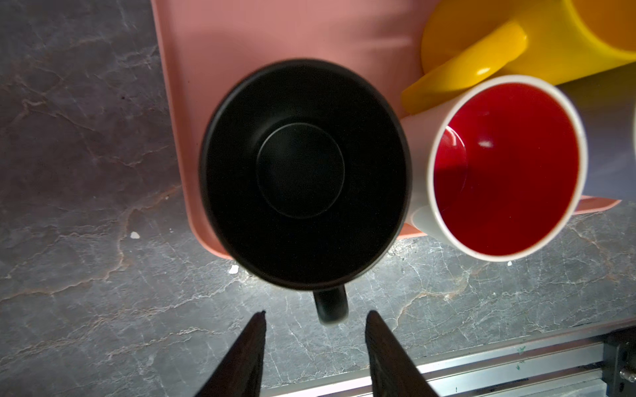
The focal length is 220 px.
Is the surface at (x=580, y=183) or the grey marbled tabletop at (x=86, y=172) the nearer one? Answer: The surface at (x=580, y=183)
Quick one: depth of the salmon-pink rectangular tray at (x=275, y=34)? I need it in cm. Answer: Roughly 16.4 centimetres
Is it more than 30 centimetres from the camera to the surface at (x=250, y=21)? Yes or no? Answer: No
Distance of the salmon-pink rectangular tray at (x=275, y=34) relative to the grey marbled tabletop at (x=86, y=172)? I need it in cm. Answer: Roughly 17.0 centimetres
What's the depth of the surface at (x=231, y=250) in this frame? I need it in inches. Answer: Roughly 3.3 inches
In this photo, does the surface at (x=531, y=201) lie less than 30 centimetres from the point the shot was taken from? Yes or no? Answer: Yes
